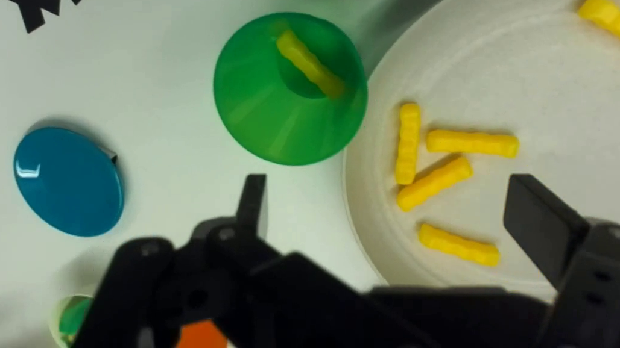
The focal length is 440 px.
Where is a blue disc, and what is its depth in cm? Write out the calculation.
Pixel: (67, 178)
Opposite edges: (20, 141), (117, 222)
Size in the image = sqrt((117 - 20)^2 + (222 - 141)^2) = 126 px
Real size: about 9.8 cm
Distance = focal length * real size / size in the image = 440 * 9.8 / 126 = 34.2 cm
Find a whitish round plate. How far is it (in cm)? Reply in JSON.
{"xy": [506, 67], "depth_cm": 26.2}
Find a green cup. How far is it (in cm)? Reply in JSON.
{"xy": [292, 124], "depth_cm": 26.8}
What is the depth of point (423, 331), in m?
0.08
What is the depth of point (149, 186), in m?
0.35
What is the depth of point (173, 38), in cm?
30.2
